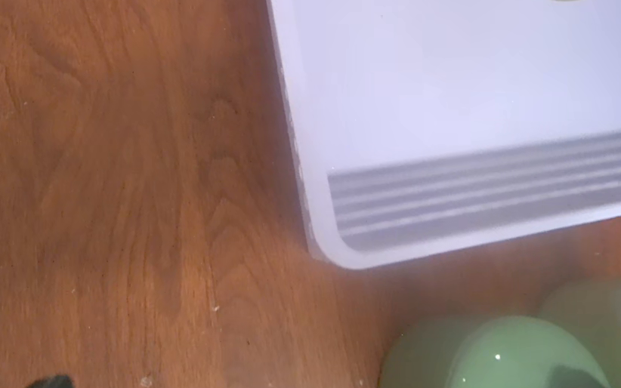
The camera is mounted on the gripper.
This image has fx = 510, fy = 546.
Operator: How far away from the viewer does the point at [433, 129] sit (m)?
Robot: It's about 0.324 m away.
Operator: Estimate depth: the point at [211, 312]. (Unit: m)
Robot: Roughly 0.283 m.
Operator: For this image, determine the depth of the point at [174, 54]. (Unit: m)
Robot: The camera is 0.300 m from the point at [174, 54].
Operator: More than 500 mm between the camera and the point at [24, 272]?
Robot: No.
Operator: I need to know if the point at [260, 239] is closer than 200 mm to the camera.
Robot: No.
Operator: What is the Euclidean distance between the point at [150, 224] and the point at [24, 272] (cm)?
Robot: Approximately 6.3 cm.
